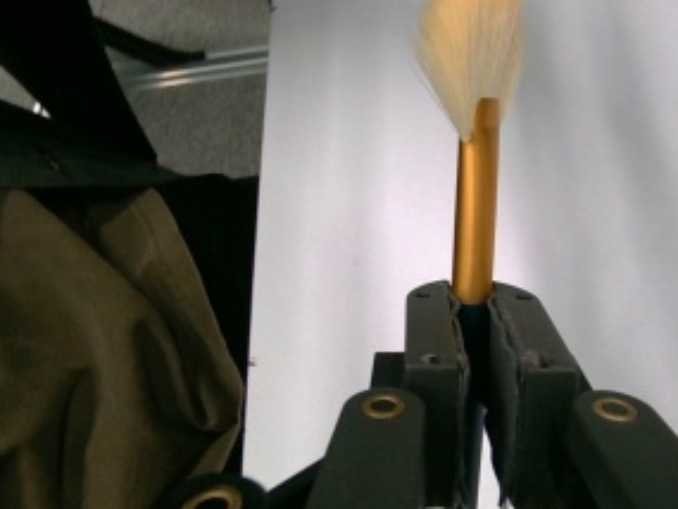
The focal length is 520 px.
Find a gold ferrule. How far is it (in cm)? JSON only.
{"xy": [476, 148], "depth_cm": 8.9}
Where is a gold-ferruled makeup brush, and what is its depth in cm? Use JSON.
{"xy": [469, 29], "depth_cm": 8.5}
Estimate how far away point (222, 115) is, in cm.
110.4
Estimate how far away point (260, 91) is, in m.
1.11
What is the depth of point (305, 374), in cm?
19.8
